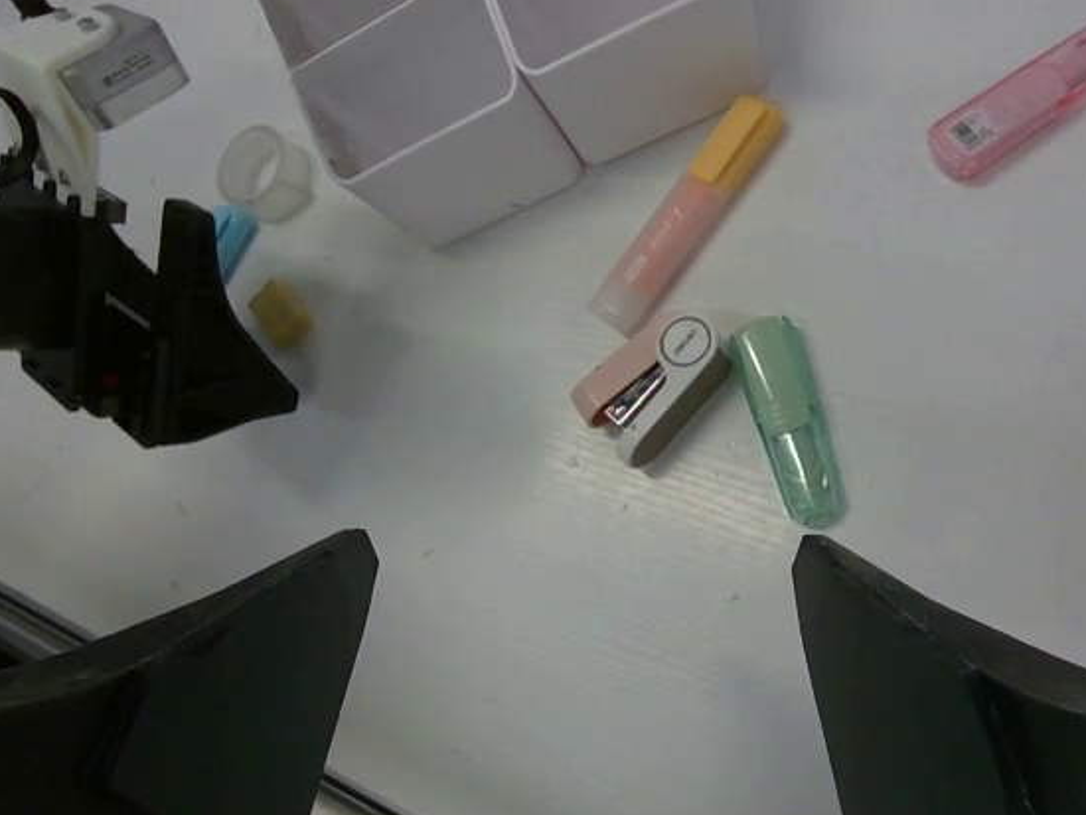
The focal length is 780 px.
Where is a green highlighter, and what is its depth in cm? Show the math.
Position in the image: (765, 350)
Endpoints: (756, 320), (832, 523)
Size in the image = √((832 - 756)² + (523 - 320)²) = 217 px
Actual size ≈ 8.6 cm
Depth = focal length × actual size / size in the image = 780 × 8.6 / 217 = 30.9 cm
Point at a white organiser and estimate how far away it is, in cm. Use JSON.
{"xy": [387, 64], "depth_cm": 33.1}
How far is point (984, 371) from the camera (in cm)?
28.9
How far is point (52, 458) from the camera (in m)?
0.473
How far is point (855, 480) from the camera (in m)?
0.298
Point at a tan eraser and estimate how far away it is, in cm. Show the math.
Position in the image: (279, 308)
Endpoints: (263, 287), (298, 340)
Size in the image = √((298 - 263)² + (340 - 287)²) = 64 px
Actual size ≈ 3.5 cm
Depth = focal length × actual size / size in the image = 780 × 3.5 / 64 = 42.7 cm
